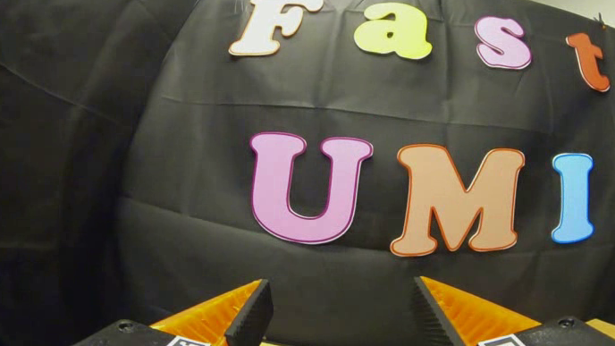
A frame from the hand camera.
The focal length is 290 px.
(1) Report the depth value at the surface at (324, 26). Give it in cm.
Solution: 74.9cm
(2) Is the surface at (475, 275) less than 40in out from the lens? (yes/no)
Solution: Yes
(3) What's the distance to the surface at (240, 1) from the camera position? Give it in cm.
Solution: 85.3cm
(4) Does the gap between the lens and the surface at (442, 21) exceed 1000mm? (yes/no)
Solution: No
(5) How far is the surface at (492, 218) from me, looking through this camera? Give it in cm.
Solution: 55.5cm
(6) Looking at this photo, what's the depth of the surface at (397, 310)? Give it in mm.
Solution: 579mm
